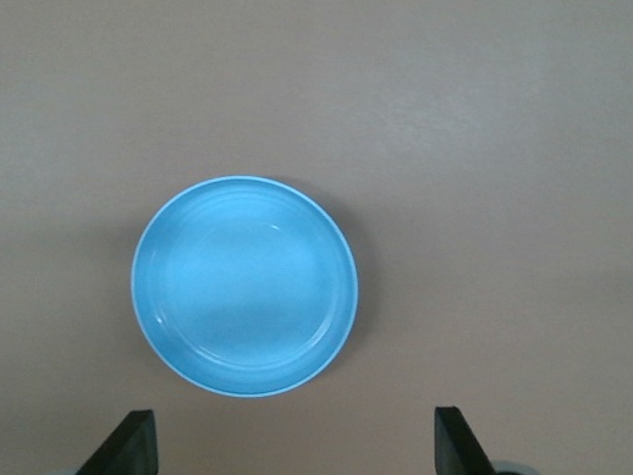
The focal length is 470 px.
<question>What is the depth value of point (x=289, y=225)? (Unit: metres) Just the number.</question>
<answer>0.418</answer>
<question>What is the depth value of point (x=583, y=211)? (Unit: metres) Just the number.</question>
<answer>0.407</answer>
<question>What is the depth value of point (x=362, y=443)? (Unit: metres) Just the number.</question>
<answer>0.451</answer>
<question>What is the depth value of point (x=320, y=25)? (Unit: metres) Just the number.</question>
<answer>0.398</answer>
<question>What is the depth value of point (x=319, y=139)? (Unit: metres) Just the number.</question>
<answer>0.412</answer>
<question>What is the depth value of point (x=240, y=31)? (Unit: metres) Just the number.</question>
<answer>0.403</answer>
